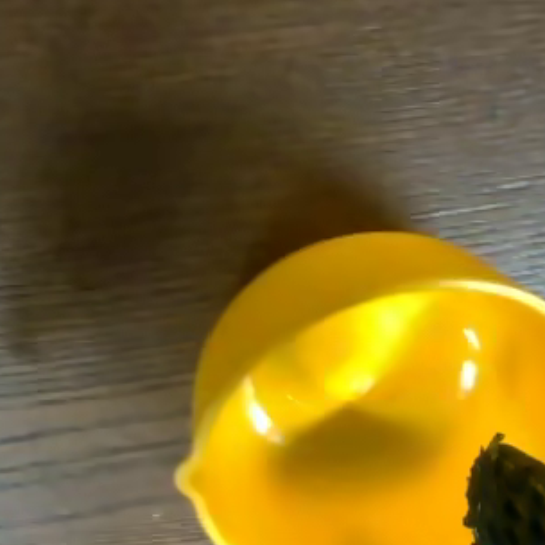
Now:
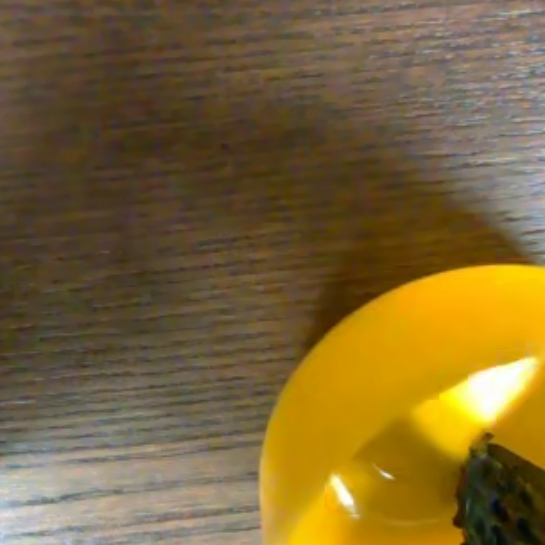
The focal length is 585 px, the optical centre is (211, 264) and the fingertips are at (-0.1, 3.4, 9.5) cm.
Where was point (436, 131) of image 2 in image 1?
[316, 121]
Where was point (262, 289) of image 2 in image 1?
[189, 251]
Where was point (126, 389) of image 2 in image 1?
[80, 338]
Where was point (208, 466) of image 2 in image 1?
[150, 404]
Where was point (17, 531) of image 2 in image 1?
out of view
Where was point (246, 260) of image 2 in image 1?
[175, 227]
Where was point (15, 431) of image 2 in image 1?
out of view
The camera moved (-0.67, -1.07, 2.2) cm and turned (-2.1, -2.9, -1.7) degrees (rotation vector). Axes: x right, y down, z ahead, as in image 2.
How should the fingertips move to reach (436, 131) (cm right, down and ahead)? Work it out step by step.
Match in image 1: (316, 121)
Lens distortion: small
With the camera's turn undone = (316, 121) rotated by (2.1, 2.9, 1.7) degrees = (353, 100)
Disparity in x = 353 - 436 = -83 px
Pixels from centre = 353 - 211 = 142 px
Depth = (focal length × move right - pixels from centre × move ahead) / disparity = (585 × (-0.67) - 142 × 2.2) / (-83) = (-391.95 - 312.4) / (-83) = -704.35 / (-83) = 8.5 cm
Right of the camera = (x - centre x) × depth / focal length = (436 - 211) × 8.5 / 585 = 3.3 cm
Down from the camera = (y - centre y) × depth / focal length = (131 - 264) × 8.5 / 585 = -1.9 cm
Offset = (right, down, depth) - fingertips = (3.3, -1.9, 8.5) - (-0.1, 3.4, 9.5) = (3.4, -5.3, -1.0) cm
Between the fingers? no
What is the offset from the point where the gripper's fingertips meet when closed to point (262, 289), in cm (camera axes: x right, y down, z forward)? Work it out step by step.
Match in image 1: (189, 251)
Lens distortion: small
With the camera's turn undone = (189, 251) rotated by (2.1, 2.9, 1.7) degrees = (219, 229)
Disparity in y = 229 - 289 = -60 px
Pixels from centre = 229 - 264 = -35 px
Depth = (focal length × move down - pixels from centre × move ahead) / disparity = (585 × (-1.07) - (-35) × 2.2) / (-60) = (-625.95 - (-77)) / (-60) = -548.95 / (-60) = 9.1 cm
Right of the camera = (x - centre x) × depth / focal length = (262 - 211) × 9.1 / 585 = 0.8 cm
Down from the camera = (y - centre y) × depth / focal length = (289 - 264) × 9.1 / 585 = 0.4 cm
Offset = (right, down, depth) - fingertips = (0.8, 0.4, 9.1) - (-0.1, 3.4, 9.5) = (0.9, -3.0, -0.4) cm
Between the fingers? no
